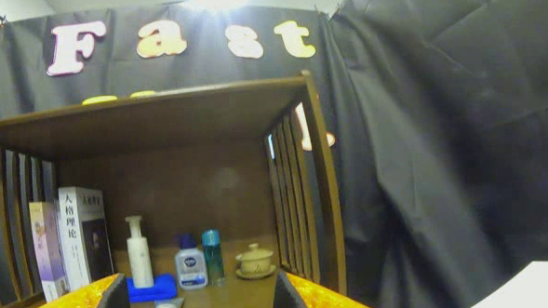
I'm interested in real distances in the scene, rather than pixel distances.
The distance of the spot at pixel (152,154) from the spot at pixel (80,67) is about 81 centimetres.
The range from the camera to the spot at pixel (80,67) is 109 centimetres.
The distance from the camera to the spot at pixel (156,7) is 142 centimetres.
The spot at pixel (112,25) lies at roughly 126 centimetres from the camera.
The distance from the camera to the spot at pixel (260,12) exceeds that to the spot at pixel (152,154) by 91 centimetres.
